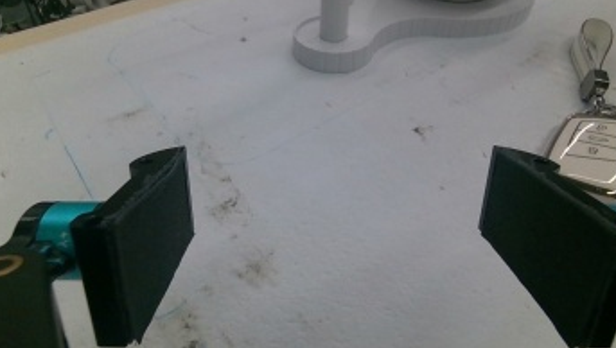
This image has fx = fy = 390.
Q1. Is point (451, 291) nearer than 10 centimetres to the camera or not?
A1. no

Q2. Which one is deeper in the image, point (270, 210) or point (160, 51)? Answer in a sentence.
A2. Point (160, 51), it's more distant.

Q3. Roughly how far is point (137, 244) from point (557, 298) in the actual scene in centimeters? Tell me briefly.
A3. roughly 8.4 centimetres

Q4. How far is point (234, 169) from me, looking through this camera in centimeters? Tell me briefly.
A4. Around 21.1 centimetres.

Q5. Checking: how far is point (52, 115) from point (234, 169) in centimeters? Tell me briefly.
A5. Straight line: 12.8 centimetres.

